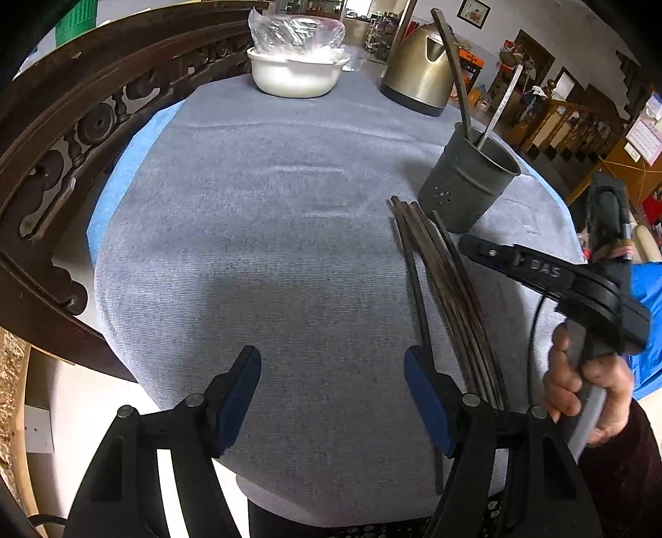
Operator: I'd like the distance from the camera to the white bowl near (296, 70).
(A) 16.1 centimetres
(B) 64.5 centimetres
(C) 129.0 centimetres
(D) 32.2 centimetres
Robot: D
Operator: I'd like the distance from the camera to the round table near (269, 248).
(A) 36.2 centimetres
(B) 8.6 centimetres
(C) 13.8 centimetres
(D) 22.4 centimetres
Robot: D
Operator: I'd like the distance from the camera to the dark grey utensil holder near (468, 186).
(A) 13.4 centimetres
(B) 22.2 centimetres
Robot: B
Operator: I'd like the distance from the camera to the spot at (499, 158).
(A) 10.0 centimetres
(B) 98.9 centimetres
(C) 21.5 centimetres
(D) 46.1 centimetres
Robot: C
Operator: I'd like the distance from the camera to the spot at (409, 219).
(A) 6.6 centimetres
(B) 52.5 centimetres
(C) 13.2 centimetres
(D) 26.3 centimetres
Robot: D
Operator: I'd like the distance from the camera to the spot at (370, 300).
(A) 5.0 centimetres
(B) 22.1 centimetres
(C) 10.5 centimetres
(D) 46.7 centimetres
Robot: B
